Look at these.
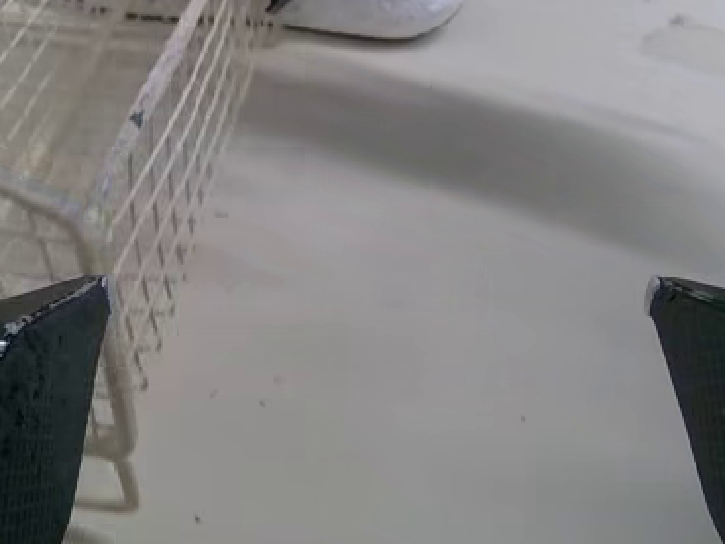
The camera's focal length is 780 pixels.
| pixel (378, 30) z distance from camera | 37.6 centimetres. |
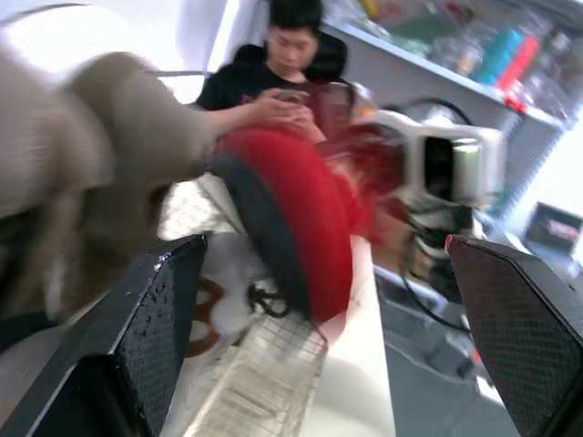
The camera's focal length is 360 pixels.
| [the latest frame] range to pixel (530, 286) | 6.8 centimetres. |
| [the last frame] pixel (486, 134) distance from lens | 21.6 centimetres. |
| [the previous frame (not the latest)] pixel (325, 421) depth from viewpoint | 23.8 centimetres. |
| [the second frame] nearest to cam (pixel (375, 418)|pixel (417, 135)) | Pixel (417, 135). |
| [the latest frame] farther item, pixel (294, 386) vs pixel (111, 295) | Pixel (294, 386). |
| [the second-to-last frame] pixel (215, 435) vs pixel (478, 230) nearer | Pixel (215, 435). |
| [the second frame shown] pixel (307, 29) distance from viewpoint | 99.7 centimetres. |
